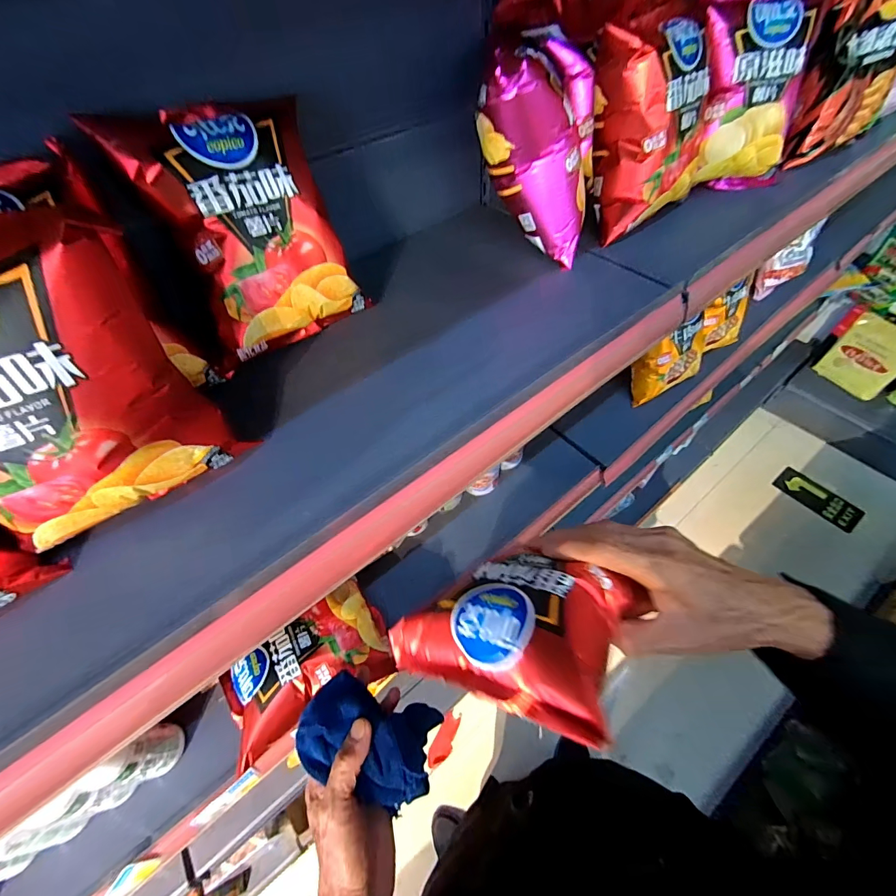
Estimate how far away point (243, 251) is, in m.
0.30
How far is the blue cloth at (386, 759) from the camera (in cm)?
36.5
